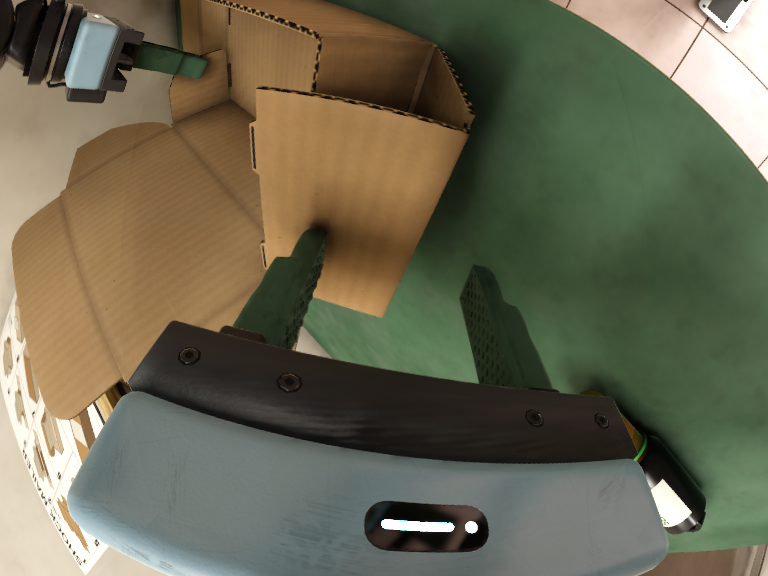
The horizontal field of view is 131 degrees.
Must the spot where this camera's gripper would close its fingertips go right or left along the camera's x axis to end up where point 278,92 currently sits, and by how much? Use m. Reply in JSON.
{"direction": "left", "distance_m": 0.040}

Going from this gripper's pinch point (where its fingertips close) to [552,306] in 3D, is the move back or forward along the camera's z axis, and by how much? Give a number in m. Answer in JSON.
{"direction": "forward", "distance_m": 0.023}

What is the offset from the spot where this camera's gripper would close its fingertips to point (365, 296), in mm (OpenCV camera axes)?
(-16, 14, 30)

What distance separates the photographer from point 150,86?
34.1cm

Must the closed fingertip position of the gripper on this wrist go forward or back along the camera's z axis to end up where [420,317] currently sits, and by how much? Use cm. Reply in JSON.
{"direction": "forward", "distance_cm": 12.7}

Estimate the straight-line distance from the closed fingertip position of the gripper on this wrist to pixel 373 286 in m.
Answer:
0.025

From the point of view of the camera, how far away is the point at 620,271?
0.435 feet

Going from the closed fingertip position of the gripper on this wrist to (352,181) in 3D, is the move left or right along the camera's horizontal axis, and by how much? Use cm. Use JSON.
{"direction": "left", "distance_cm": 1.7}

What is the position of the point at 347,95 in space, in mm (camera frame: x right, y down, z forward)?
(-15, -78, 121)

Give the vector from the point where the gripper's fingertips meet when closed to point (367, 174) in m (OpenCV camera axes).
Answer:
(-0.012, -0.030, -0.038)

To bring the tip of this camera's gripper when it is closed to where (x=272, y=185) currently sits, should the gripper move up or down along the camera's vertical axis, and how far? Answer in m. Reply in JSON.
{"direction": "up", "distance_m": 0.031}

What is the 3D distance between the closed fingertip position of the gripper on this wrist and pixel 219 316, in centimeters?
11.0

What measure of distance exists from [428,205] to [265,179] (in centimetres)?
6.5

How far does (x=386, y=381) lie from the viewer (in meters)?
0.064

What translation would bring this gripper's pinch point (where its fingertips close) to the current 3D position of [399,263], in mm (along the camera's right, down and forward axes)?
(1, -1, 1)

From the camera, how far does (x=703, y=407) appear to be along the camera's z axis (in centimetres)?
12.1

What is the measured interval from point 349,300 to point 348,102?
0.117 meters

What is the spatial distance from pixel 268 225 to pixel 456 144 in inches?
3.67

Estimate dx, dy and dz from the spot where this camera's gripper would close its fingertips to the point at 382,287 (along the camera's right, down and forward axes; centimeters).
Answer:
(-0.7, 1.0, 2.0)

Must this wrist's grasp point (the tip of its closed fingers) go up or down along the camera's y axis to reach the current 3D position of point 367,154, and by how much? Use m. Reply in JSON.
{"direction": "up", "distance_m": 0.035}
